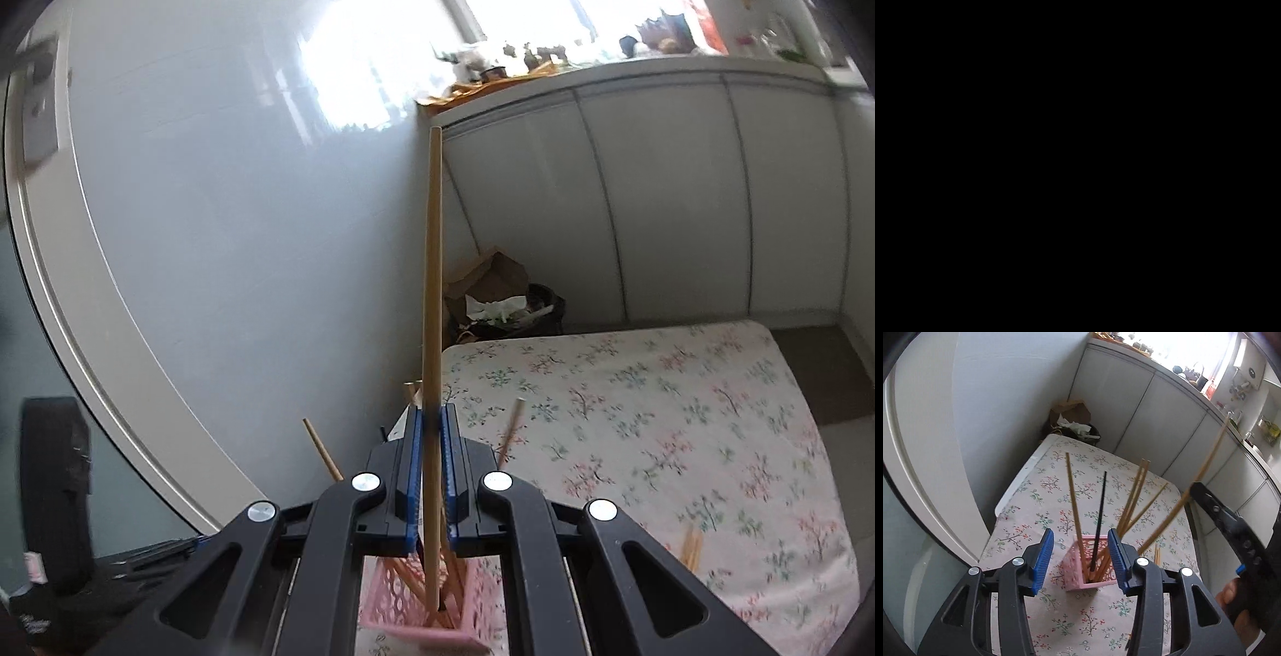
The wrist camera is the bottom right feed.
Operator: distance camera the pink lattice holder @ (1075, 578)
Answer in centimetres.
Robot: About 18.6 centimetres from the camera.
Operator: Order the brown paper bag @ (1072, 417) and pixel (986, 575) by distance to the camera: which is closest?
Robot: Pixel (986, 575).
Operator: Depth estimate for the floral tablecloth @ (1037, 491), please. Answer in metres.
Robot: The camera is 0.351 metres from the floral tablecloth @ (1037, 491).
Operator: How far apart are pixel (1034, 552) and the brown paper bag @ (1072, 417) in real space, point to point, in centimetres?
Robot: Best guess: 74.9 centimetres.
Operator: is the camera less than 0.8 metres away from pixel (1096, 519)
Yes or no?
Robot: yes
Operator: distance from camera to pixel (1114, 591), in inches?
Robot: Close to 10.4 inches.
